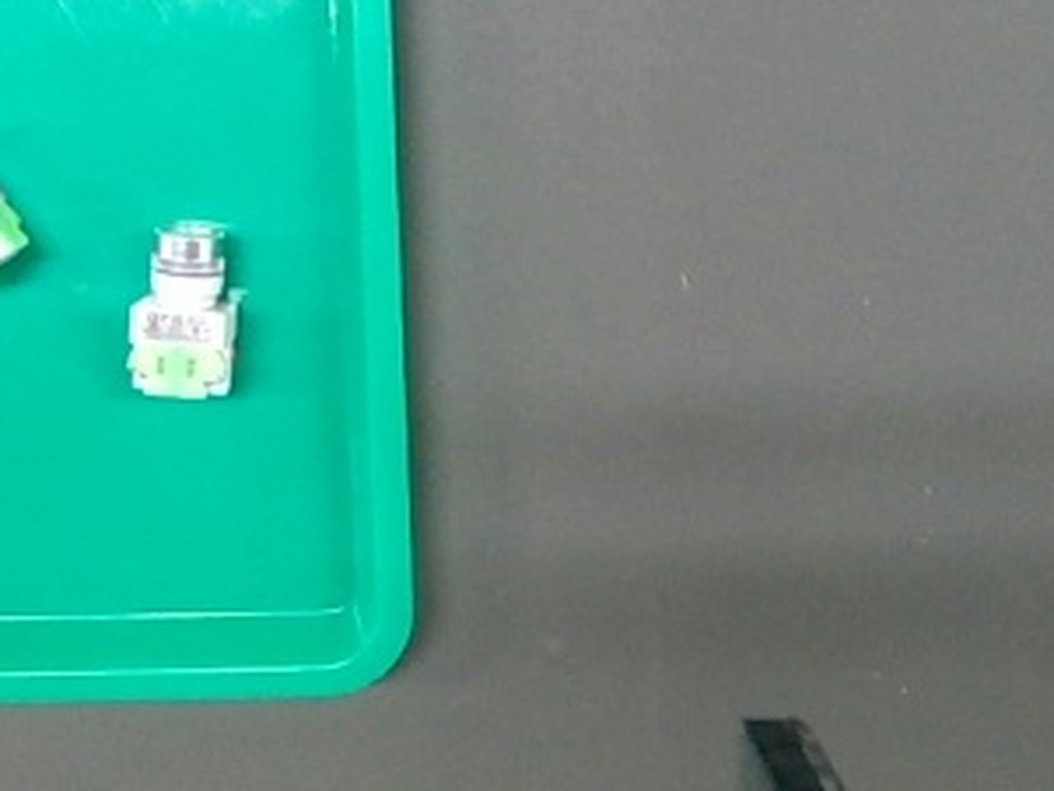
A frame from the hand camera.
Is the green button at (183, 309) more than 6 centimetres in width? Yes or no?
no
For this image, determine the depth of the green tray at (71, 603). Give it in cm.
approximately 56.6 centimetres
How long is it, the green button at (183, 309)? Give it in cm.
approximately 6.6 centimetres
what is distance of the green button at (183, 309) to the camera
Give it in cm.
approximately 51.9 centimetres
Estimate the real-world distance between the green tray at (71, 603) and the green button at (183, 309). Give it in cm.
approximately 14.3 centimetres
